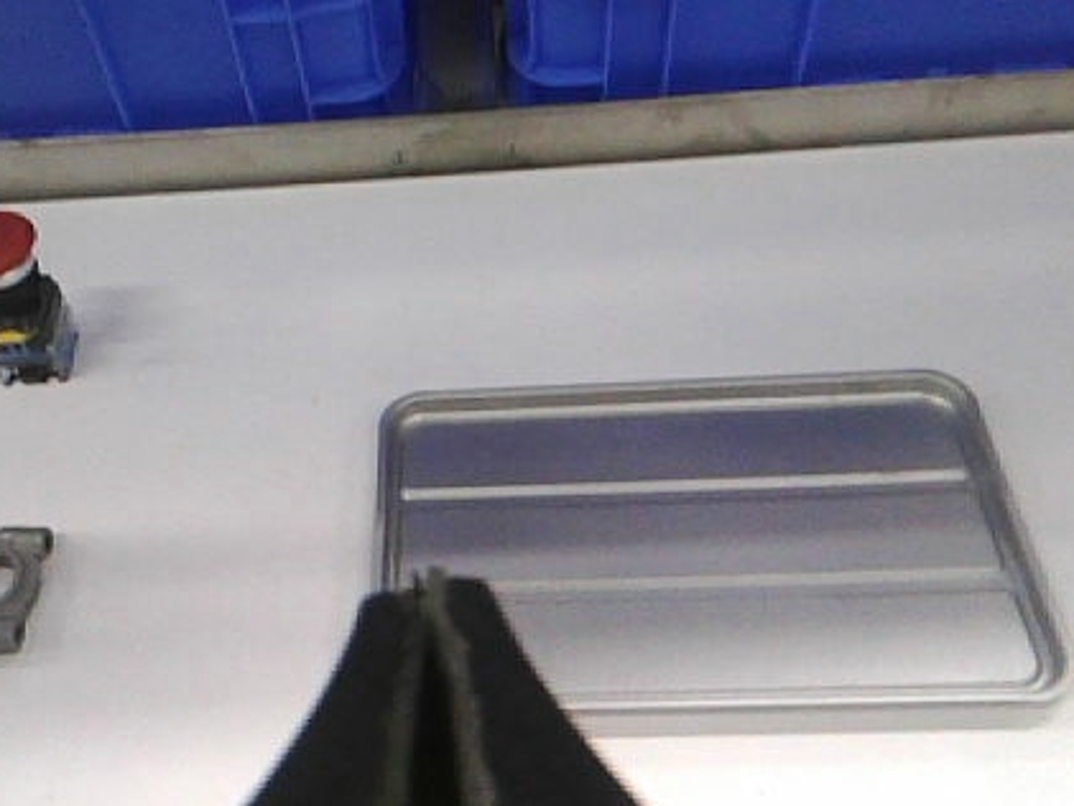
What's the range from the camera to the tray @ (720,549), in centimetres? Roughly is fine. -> approximately 46 centimetres
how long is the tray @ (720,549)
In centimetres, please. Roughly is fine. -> approximately 23 centimetres
